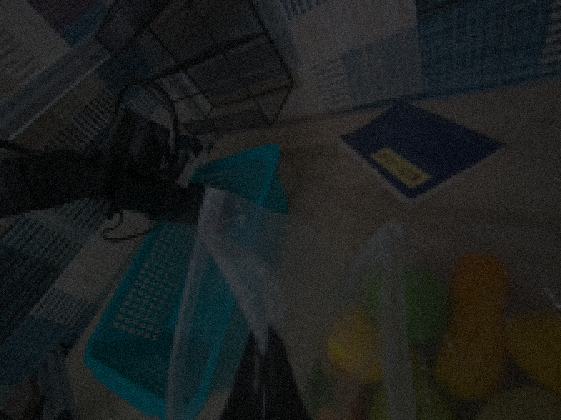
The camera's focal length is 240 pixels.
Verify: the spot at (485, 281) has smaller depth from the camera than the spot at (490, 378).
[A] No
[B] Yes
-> [A] No
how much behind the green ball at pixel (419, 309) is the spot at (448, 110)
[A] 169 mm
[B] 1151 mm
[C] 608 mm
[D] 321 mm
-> [A] 169 mm
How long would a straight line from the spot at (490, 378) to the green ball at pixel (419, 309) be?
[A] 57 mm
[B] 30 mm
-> [A] 57 mm
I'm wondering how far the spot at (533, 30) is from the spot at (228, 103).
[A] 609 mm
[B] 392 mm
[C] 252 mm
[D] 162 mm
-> [A] 609 mm
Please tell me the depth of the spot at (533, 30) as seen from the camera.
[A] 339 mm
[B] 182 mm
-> [A] 339 mm
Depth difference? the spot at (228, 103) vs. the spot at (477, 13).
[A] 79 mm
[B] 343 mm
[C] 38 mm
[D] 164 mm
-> [B] 343 mm
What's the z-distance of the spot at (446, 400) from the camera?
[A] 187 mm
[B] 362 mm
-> [A] 187 mm
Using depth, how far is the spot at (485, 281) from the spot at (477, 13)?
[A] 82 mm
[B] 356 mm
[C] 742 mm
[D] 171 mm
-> [B] 356 mm
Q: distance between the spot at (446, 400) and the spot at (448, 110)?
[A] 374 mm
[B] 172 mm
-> [A] 374 mm
